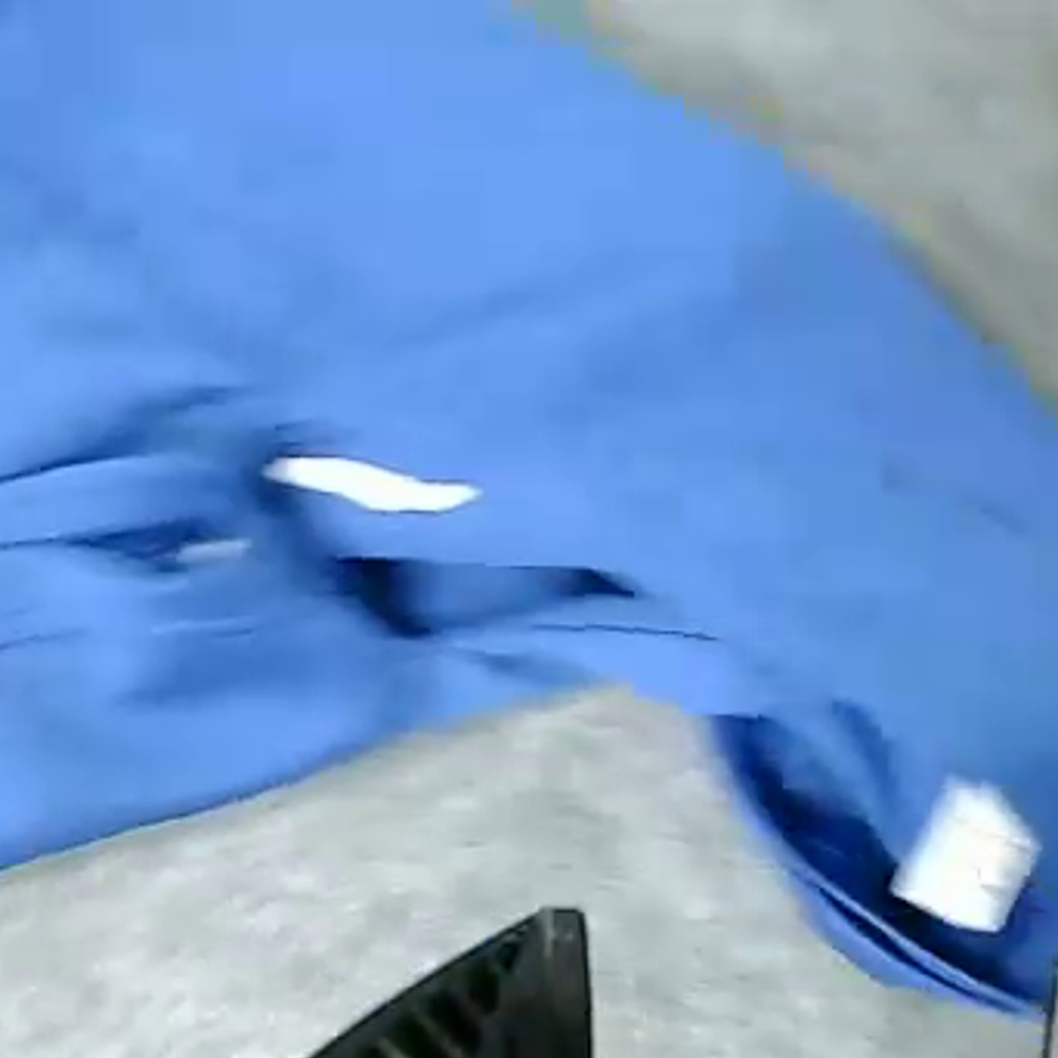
(1) With the blue shirt at pixel (626, 403) as the reference, is the white tag down or up on screen?
[A] up
[B] down
Solution: B
(2) If the robot picked up the white tag, would it need to carry it left or right to reach the blue shirt at pixel (626, 403)?
[A] left
[B] right
Solution: A
(3) Quick one: the white tag narrower than 0.05 m?
[A] No
[B] Yes
Solution: B
